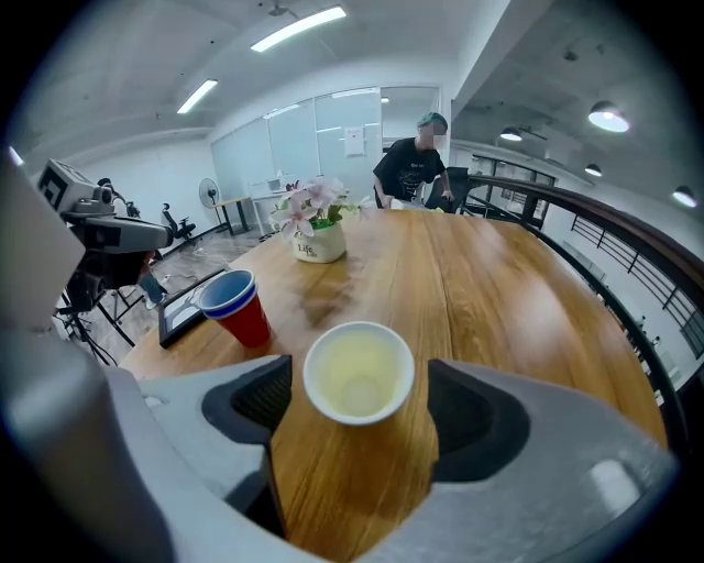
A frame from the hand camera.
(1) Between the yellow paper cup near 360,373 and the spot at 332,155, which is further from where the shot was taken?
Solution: The spot at 332,155.
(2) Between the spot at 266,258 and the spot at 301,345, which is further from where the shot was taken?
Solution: The spot at 266,258.
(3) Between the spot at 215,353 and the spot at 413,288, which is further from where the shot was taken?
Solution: The spot at 413,288.
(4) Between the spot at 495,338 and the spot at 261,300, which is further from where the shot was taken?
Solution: The spot at 261,300.
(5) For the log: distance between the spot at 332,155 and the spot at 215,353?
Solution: Around 323.1 centimeters.
